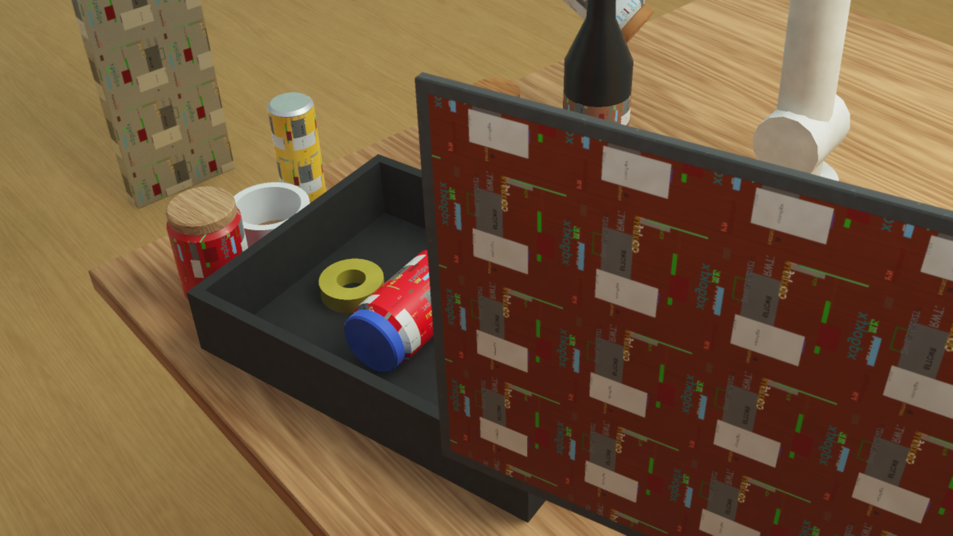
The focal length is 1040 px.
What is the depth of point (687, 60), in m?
1.534
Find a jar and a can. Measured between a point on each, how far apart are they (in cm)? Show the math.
Jar: at (393, 318), depth ≈ 99.8 cm
Can: at (297, 142), depth ≈ 120.5 cm
Gap across the image ≈ 23.2 cm
Depth gap = 120.5 - 99.8 = 20.7 cm
Total distance = sqrt(gap across the image^2 + depth gap^2) = sqrt(23.2^2 + 20.7^2) = 31.1 cm
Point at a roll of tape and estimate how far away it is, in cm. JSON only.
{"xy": [348, 275], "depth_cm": 114.0}
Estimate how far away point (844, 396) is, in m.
0.582
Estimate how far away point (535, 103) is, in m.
0.586
